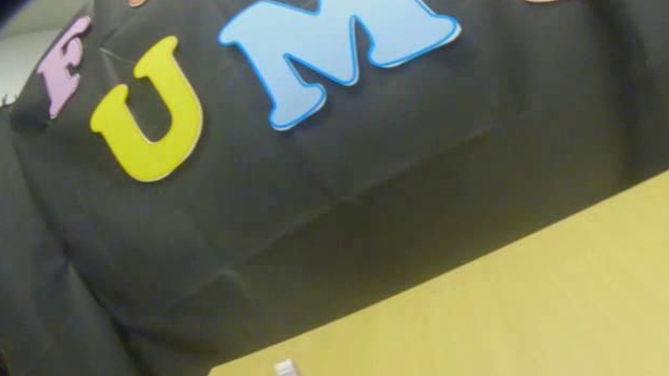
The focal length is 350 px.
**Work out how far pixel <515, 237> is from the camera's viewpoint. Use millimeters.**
Roughly 516 mm from the viewpoint.

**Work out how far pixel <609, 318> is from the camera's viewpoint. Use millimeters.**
Roughly 235 mm from the viewpoint.

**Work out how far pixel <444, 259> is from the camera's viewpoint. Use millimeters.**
Roughly 553 mm from the viewpoint.

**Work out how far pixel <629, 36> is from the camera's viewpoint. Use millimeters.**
Roughly 389 mm from the viewpoint.

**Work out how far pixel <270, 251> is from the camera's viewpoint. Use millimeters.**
Roughly 625 mm from the viewpoint.

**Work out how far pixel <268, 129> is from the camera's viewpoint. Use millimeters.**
Roughly 576 mm from the viewpoint.

